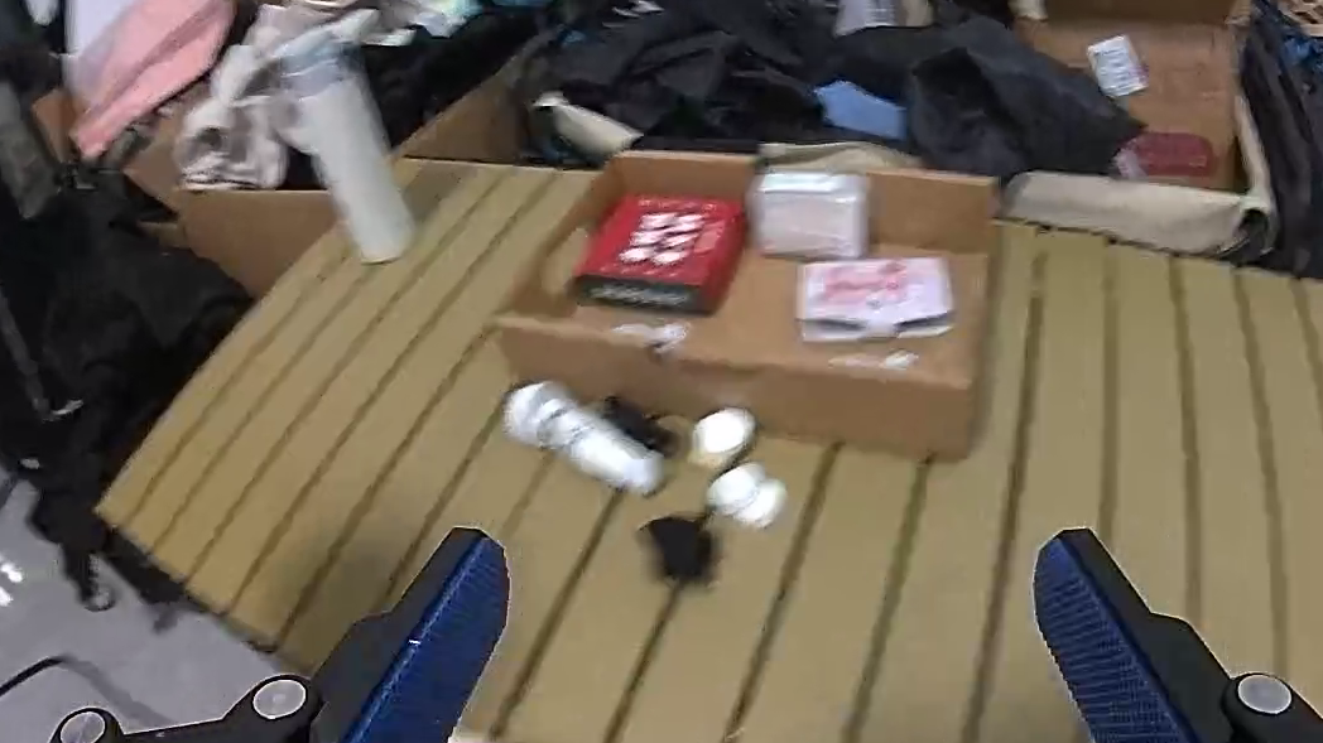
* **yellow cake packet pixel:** Yellow cake packet not visible.
